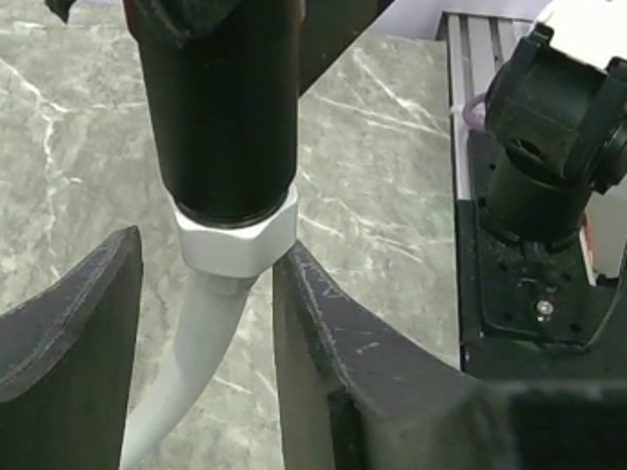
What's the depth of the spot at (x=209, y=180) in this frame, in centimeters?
11.0 cm

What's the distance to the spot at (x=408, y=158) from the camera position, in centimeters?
57.0 cm

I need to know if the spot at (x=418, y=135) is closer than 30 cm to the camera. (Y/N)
N

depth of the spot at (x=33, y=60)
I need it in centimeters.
61.7 cm

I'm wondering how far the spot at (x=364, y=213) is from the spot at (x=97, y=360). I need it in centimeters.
42.7 cm

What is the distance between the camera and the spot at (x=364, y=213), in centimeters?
52.3 cm

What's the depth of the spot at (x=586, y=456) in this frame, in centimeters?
3.5 cm

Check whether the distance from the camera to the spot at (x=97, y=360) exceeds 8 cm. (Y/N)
Y

